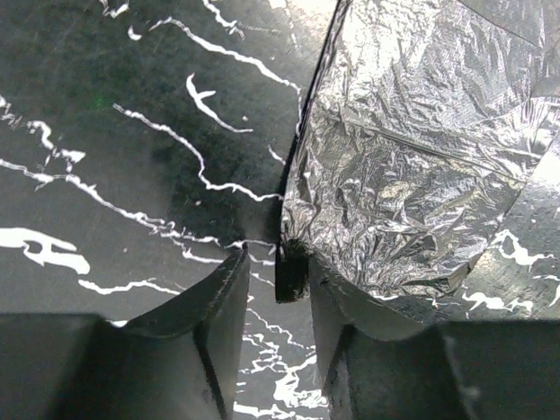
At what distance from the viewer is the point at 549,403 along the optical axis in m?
0.029

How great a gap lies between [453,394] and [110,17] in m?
0.122

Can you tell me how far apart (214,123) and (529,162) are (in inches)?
5.67

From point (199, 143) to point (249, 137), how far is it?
0.018m

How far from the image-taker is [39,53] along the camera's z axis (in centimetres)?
10.4

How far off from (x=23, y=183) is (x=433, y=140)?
156 mm

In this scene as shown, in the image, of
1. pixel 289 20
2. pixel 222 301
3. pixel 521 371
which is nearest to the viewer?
pixel 521 371

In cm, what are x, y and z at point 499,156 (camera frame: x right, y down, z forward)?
(9.8, -2.4, 15.5)

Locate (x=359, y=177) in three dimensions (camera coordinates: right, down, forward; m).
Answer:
(0.033, -0.013, 0.146)

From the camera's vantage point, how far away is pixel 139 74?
0.366ft

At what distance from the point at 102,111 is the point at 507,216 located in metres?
0.186

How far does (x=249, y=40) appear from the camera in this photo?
4.45 inches

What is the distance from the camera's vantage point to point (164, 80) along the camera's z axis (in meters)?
0.114

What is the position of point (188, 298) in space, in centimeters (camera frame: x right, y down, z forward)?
(-2.4, 2.3, 9.1)

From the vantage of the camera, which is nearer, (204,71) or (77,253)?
(204,71)

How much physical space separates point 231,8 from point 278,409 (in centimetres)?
21.6

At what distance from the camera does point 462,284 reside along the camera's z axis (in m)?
0.193

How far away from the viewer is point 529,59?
135mm

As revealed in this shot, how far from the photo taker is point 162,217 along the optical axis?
13.7cm

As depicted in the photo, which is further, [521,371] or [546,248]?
[546,248]

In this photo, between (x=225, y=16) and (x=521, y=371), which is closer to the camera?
(x=521, y=371)

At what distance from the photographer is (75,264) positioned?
0.140 m

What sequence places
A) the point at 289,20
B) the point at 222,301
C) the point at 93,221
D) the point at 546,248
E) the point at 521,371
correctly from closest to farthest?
the point at 521,371
the point at 222,301
the point at 289,20
the point at 93,221
the point at 546,248
